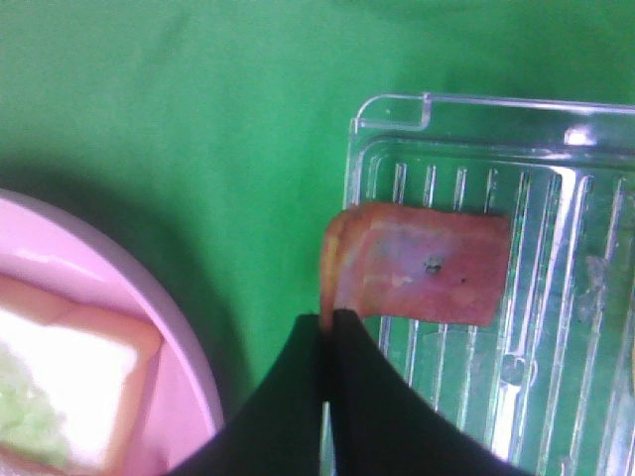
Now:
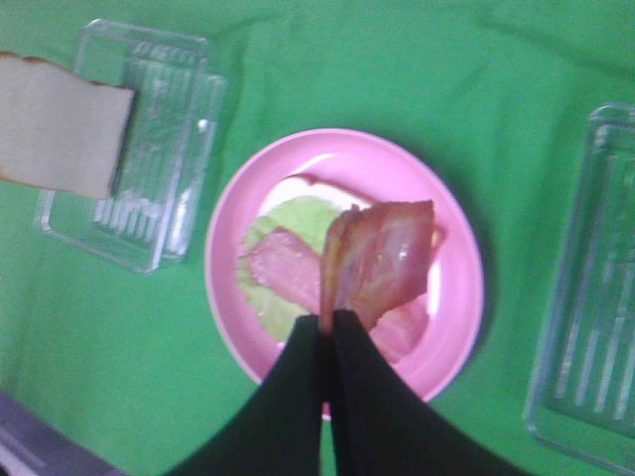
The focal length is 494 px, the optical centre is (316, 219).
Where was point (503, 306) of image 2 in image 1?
hidden
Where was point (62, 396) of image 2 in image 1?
out of view
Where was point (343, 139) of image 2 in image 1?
out of view
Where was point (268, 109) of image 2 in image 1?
out of view
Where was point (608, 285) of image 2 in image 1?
[417, 368]
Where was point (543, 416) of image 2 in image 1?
out of view
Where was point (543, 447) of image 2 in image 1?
out of view
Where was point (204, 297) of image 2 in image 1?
out of view
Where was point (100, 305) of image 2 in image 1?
out of view
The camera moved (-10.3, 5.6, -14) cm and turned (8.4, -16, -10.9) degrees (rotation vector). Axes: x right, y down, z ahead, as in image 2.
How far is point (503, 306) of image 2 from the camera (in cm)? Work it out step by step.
Same point in image 1: hidden, so can't triangulate
Depth by eye ≈ 33.0 cm
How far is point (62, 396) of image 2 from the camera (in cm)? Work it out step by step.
Same point in image 1: out of view, so can't triangulate
Depth by eye ≈ 49.3 cm
